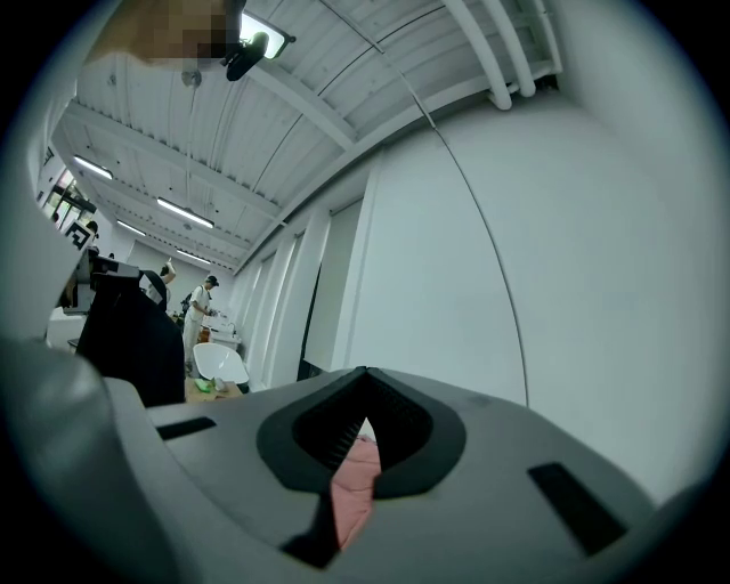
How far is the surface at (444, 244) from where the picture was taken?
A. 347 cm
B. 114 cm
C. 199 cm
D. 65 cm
D.
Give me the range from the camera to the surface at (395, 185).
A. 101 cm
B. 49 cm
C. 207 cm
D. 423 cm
A.
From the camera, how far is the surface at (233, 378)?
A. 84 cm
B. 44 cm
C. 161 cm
C.
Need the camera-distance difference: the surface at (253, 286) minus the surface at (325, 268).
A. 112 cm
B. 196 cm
B.
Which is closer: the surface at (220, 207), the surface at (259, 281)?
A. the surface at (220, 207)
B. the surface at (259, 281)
A.
